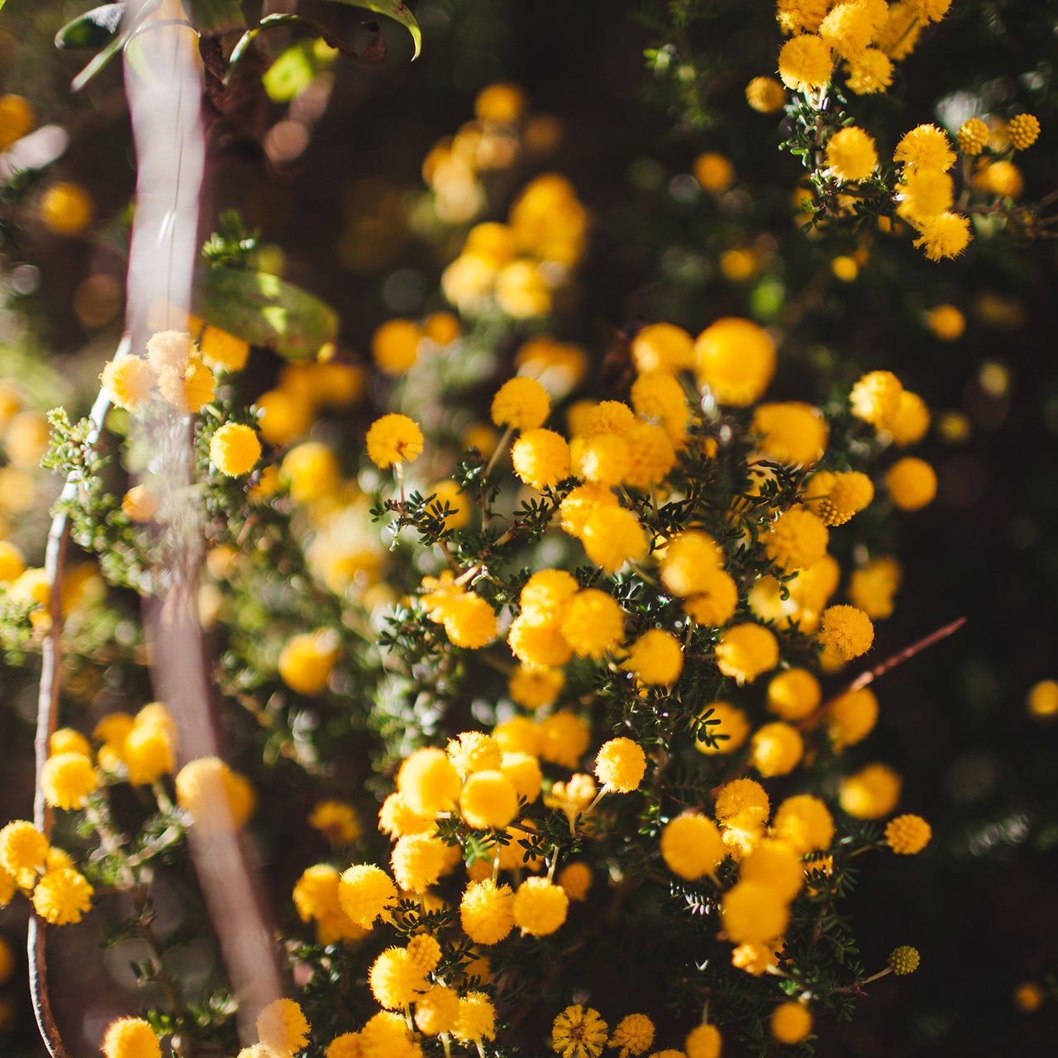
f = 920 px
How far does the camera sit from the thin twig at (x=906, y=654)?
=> Maybe 170 mm.
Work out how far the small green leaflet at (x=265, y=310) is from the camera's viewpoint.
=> Approximately 174 mm.
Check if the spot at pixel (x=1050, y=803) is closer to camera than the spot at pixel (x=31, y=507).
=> Yep
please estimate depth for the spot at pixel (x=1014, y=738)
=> It's about 221 mm away.
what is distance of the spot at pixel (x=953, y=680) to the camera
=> About 225 mm.
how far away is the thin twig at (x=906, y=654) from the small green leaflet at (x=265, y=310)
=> Somewhere around 136 mm.
